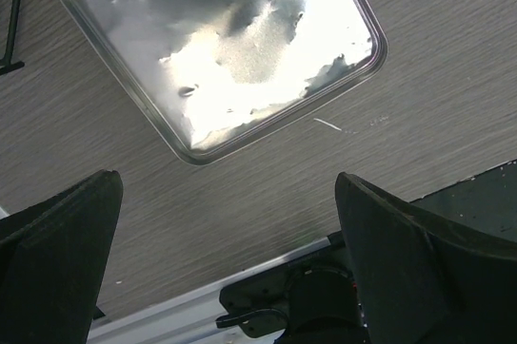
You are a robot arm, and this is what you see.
<question>Camera-to-silver tray at (226,10) range? I need it in centimeters. Round it. Reply in plain English.</question>
<answer>From the viewpoint of this photo, the silver tray at (226,10) is 27 cm away.</answer>
